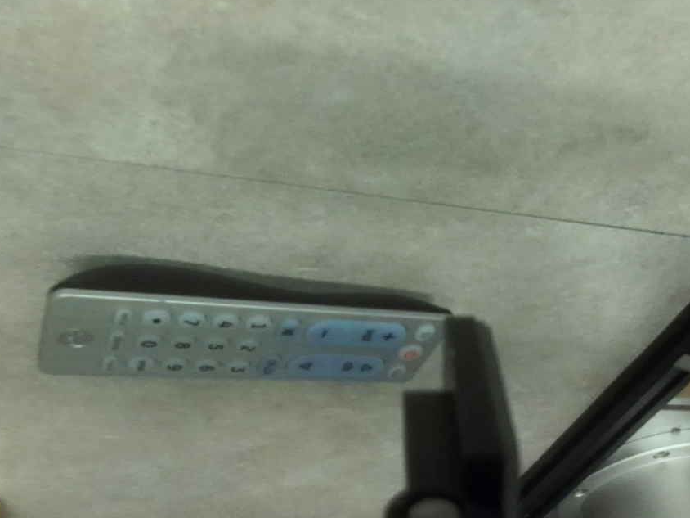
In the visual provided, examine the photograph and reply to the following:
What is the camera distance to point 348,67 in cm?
26.9

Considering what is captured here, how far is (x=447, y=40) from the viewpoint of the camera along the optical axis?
26.5 centimetres

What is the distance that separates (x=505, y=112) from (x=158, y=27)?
0.110 m

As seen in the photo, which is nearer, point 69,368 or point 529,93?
point 529,93

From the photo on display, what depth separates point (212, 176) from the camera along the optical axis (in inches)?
11.73

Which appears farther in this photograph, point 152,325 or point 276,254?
point 276,254

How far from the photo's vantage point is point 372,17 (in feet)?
0.841

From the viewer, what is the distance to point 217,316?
1.032 feet

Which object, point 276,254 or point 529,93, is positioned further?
point 276,254

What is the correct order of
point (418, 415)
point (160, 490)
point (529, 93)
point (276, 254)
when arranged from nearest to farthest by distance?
point (418, 415)
point (529, 93)
point (276, 254)
point (160, 490)

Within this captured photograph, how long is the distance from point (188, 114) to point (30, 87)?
44 mm

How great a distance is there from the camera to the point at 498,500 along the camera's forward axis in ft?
0.368

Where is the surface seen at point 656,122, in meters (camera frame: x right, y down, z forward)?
(0.107, -0.047, 0.300)

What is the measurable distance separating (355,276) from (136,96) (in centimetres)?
11.4

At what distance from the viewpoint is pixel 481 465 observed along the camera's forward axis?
0.111m

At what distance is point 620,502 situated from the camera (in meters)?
0.489

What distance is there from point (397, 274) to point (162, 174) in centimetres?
10.2

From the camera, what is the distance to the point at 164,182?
298 millimetres

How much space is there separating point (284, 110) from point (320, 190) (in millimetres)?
37

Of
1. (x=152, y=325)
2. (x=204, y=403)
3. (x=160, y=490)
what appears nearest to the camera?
(x=152, y=325)

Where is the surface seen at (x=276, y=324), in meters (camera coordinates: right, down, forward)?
(-0.025, 0.024, 0.325)

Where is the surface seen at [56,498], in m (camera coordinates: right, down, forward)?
(-0.151, 0.126, 0.464)

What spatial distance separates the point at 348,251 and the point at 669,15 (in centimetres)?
13.8
